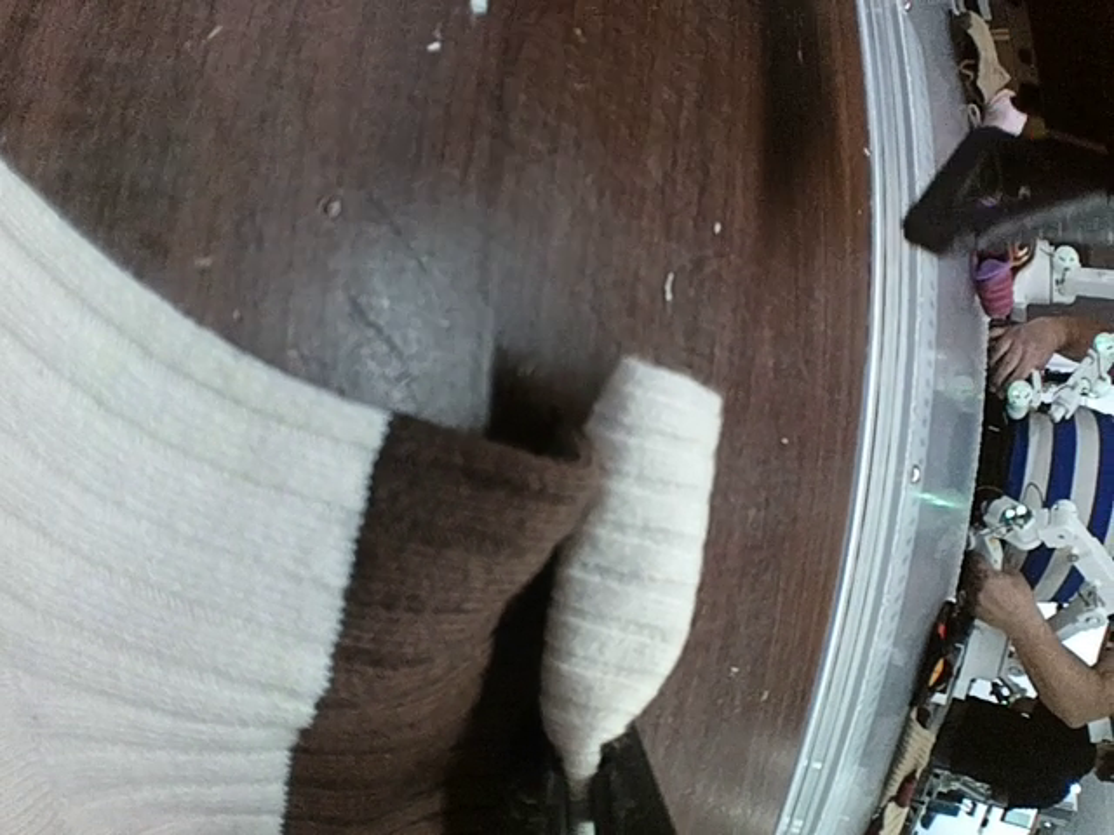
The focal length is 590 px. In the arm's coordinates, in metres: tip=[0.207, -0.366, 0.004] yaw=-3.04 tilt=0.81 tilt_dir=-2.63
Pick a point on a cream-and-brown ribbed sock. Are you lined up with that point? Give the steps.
Cream-and-brown ribbed sock: pixel (159, 524)
Spot straight below the gripper: (552, 723)
Error right in the picture ≈ -0.057 m
Error up in the picture ≈ 0.050 m
Picture right, in the arm's axes = (cos(yaw), sin(yaw)) = (cos(-3.04), sin(-3.04)) = (-0.995, -0.101)
Picture up, in the arm's axes = (-sin(yaw), cos(yaw)) = (0.101, -0.995)
Move = error right × picture right + error up × picture up = -0.057 × (-0.995, -0.101) + 0.050 × (0.101, -0.995) = (0.062, -0.044) m
Target = tip + move = (0.207, -0.366) + (0.062, -0.044) = (0.269, -0.410) m
Distance to move = √(0.062² + (-0.044)²) = 0.076 m
Lined up (within 0.02 m)? 0.076 ≥ 0.02, so no
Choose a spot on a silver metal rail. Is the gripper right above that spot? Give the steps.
Silver metal rail: pixel (879, 437)
Spot straight below the gripper: (552, 723)
Error right in the picture ≈ 0.189 m
Error up in the picture ≈ 0.034 m
Picture right, in the arm's axes = (cos(yaw), sin(yaw)) = (cos(-3.04), sin(-3.04)) = (-0.995, -0.101)
Picture up, in the arm's axes = (-sin(yaw), cos(yaw)) = (0.101, -0.995)
Move = error right × picture right + error up × picture up = 0.189 × (-0.995, -0.101) + 0.034 × (0.101, -0.995) = (-0.185, -0.053) m
Target = tip + move = (0.207, -0.366) + (-0.185, -0.053) = (0.022, -0.419) m
Distance to move = √((-0.185)² + (-0.053)²) = 0.192 m
Lined up (within 0.02 m)? 0.192 ≥ 0.02, so no
